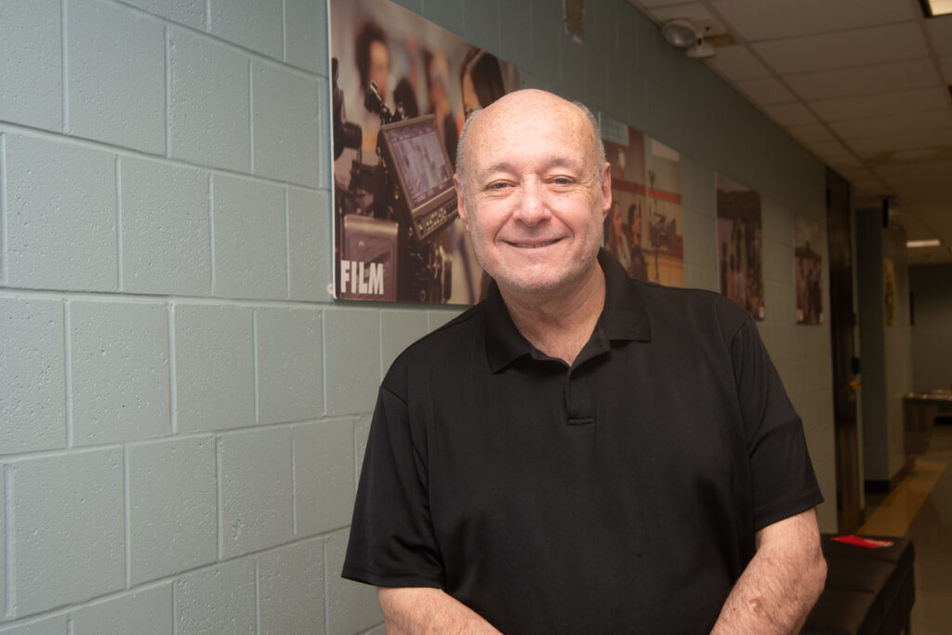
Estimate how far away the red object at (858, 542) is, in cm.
374.8
